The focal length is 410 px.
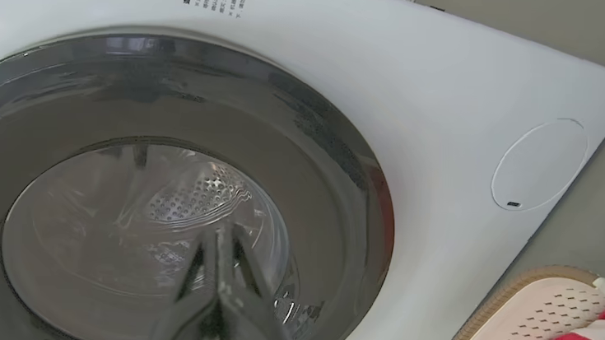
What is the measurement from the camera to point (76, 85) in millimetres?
272

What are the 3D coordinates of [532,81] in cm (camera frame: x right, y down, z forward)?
(20.5, -7.9, 41.9)

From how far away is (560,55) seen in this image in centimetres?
41.4

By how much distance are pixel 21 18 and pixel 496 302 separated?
47.2 centimetres

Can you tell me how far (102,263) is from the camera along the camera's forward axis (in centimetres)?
42.3

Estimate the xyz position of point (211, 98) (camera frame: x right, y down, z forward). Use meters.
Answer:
(-0.070, -0.056, 0.309)

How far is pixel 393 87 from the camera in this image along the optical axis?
1.246ft

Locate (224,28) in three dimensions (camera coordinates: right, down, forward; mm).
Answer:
(-61, -111, 316)

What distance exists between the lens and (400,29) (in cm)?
35.7

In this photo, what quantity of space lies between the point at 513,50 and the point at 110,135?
353mm

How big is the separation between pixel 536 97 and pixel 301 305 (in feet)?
1.004

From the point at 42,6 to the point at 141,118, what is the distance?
107mm

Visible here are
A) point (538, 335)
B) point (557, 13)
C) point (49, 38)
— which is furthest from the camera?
point (557, 13)

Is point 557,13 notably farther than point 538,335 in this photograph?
Yes

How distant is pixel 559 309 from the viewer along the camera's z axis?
0.395 meters

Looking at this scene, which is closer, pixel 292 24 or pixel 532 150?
pixel 292 24

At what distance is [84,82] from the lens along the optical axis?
27.2 centimetres

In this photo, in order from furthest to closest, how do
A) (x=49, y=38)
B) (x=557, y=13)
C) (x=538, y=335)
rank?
(x=557, y=13)
(x=538, y=335)
(x=49, y=38)

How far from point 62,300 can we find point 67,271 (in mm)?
39

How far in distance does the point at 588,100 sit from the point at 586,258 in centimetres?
17.6

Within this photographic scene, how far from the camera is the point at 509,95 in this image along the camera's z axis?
0.418 m

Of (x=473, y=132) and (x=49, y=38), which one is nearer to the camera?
(x=49, y=38)

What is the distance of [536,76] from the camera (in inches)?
16.41
